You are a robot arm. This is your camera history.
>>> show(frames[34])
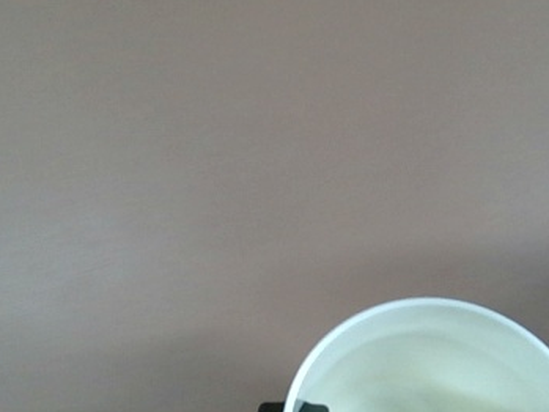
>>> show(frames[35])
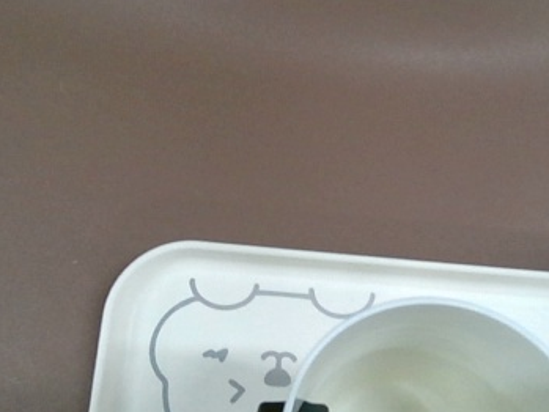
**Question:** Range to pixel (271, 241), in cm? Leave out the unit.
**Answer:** 26.7

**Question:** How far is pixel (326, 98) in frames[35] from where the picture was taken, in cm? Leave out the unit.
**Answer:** 28.9

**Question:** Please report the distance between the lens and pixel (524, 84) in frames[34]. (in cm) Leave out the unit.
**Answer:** 28.9

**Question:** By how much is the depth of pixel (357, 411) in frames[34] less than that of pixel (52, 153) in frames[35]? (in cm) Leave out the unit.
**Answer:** 8.0

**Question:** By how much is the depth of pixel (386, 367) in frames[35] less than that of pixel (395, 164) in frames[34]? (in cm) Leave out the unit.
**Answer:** 9.7

